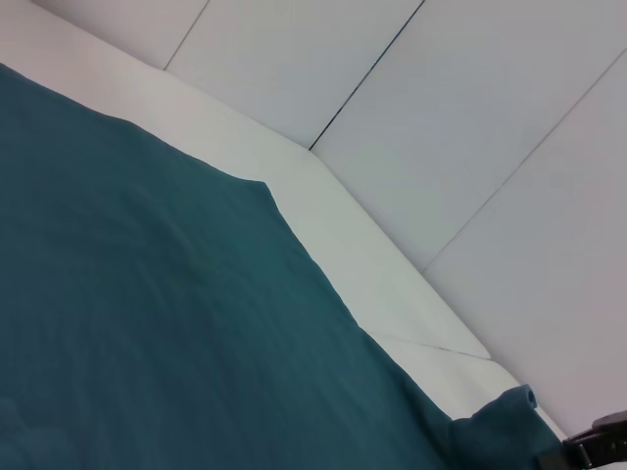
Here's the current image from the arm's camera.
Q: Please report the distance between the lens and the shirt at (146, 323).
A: 393 mm
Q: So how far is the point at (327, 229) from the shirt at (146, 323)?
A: 491 mm
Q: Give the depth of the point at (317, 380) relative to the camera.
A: 480 mm
